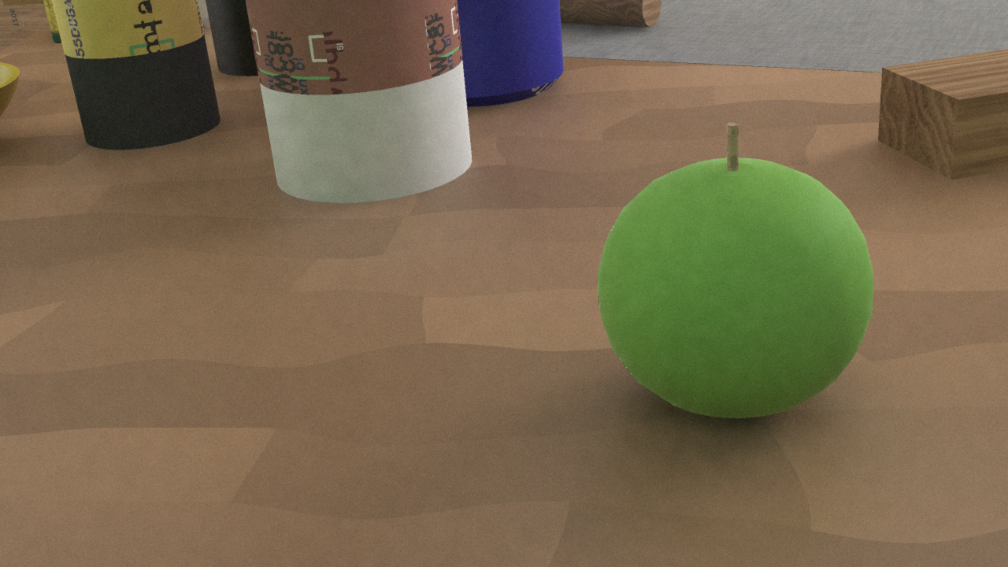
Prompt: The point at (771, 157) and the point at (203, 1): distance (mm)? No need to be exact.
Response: 435

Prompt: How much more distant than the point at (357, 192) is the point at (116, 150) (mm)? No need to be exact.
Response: 86

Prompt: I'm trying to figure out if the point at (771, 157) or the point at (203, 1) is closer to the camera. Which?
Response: point at (771, 157)

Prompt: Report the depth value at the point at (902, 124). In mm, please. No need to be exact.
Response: 411

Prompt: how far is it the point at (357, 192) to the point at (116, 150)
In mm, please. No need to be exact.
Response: 146

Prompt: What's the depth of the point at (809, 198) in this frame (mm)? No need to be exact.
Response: 241

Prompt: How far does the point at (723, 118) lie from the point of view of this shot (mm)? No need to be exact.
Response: 469

